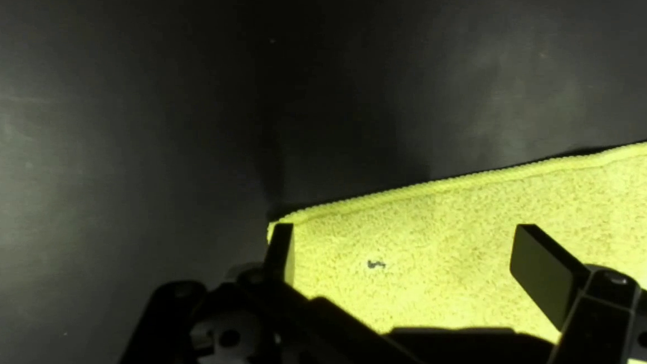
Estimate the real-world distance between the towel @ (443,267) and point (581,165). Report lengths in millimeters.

Straight line: 80 mm.

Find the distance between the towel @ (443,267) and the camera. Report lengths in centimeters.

That's 20 cm.

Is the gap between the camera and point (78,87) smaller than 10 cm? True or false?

false

